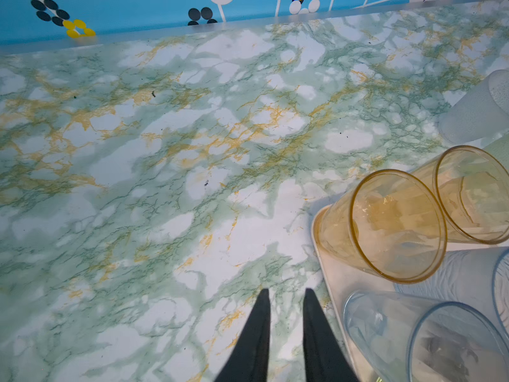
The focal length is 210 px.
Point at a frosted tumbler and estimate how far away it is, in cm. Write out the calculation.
Position in the image: (498, 104)
Edge pixels: (474, 86), (495, 132)
Size in pixels = √((495 − 474)² + (132 − 86)²) = 51 px
True size ≈ 6.9 cm
Depth = focal length × true size ÷ size in pixels = 210 × 6.9 ÷ 51 = 28.4 cm
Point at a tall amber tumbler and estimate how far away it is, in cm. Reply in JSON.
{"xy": [493, 210], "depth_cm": 20.5}
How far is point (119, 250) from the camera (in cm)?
26.1
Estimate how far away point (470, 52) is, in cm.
45.5
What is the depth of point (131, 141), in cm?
30.1
